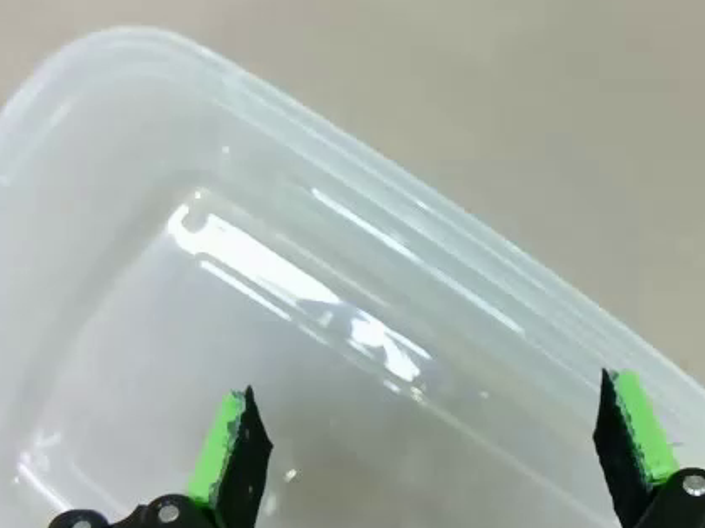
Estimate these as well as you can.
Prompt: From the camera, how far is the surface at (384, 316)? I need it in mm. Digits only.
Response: 246

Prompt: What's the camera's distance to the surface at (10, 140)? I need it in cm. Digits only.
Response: 24.7

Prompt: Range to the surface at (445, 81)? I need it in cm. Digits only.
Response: 25.7

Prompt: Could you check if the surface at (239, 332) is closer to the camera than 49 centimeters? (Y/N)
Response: Y

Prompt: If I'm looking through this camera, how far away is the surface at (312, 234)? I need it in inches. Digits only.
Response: 9.8

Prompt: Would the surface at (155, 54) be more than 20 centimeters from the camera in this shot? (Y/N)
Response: Y

